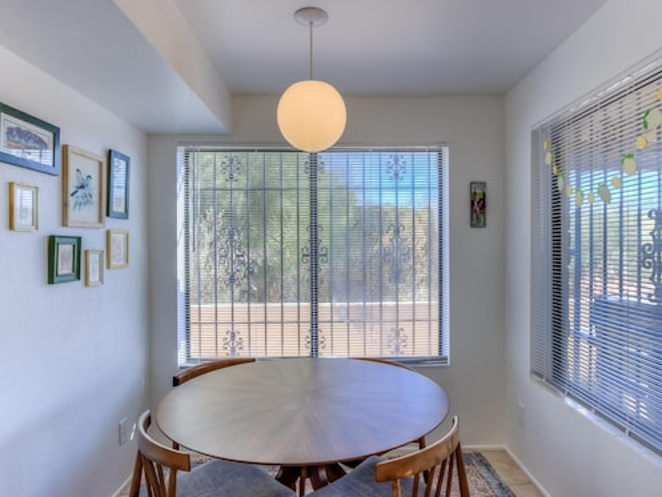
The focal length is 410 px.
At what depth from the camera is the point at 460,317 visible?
2.75 meters

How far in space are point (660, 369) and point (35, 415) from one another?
8.02ft

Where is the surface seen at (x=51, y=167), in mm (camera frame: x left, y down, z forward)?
(1195, -347, 1845)

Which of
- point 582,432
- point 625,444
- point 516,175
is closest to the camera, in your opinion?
point 625,444

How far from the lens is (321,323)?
2.82 metres

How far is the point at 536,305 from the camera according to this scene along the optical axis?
7.71 feet

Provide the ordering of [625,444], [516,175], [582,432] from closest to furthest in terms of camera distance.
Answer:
[625,444], [582,432], [516,175]

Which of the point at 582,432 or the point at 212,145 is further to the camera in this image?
the point at 212,145

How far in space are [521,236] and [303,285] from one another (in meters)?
1.44

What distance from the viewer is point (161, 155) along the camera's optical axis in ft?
9.21

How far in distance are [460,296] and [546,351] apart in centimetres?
65

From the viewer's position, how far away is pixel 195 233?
2826 mm

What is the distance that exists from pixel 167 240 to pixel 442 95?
2.08 m

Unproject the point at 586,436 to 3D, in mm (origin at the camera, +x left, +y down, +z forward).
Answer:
(-1172, 860, 1807)

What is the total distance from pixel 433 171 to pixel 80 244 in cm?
212

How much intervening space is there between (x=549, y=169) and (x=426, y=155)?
32.5 inches

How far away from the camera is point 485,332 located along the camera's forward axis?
275cm

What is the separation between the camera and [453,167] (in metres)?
2.75

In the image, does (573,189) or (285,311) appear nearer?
(573,189)

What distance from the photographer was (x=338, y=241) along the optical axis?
281 cm

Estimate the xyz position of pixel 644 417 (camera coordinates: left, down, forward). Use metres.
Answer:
(-1.21, 0.66, 1.52)

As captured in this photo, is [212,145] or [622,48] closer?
[622,48]

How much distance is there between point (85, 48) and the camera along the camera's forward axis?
1.60m
